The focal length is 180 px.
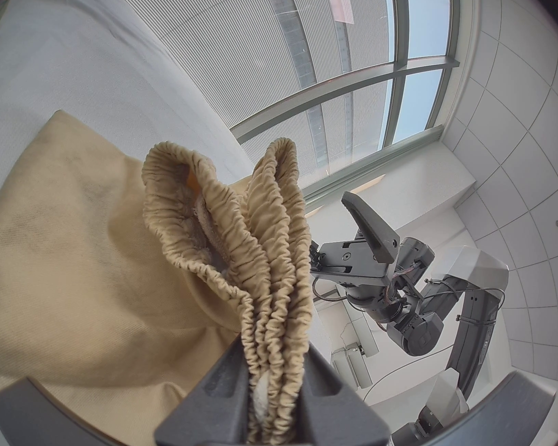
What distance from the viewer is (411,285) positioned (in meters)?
0.20

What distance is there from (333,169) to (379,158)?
0.58 metres

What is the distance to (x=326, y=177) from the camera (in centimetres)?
194.3

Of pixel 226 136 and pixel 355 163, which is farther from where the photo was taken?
pixel 355 163

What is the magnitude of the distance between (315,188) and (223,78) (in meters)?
1.37

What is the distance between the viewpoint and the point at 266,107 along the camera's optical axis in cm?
122.0

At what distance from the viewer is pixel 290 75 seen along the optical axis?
1063 millimetres

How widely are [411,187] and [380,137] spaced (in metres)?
0.69

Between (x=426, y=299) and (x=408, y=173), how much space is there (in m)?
2.32

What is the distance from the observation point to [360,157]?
6.475 ft

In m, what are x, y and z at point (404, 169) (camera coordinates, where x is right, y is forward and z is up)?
(1.578, 1.947, 0.702)

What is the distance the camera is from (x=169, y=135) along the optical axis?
0.27 m

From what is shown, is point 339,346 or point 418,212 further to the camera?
point 339,346

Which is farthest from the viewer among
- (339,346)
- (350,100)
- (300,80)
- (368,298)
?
(339,346)

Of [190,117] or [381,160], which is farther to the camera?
[381,160]

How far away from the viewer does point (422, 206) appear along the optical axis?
1.75 meters

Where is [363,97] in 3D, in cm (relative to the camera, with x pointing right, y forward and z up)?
(74.5, 129.4, 110.6)

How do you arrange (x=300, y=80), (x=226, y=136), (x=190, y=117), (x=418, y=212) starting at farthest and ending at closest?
1. (x=418, y=212)
2. (x=300, y=80)
3. (x=226, y=136)
4. (x=190, y=117)

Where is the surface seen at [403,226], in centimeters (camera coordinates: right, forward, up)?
(138.9, 175.3, -1.1)

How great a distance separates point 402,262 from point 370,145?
6.861 ft

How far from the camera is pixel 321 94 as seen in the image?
1.14 meters

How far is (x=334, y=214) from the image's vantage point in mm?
2021

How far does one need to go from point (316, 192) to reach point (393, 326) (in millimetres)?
1846
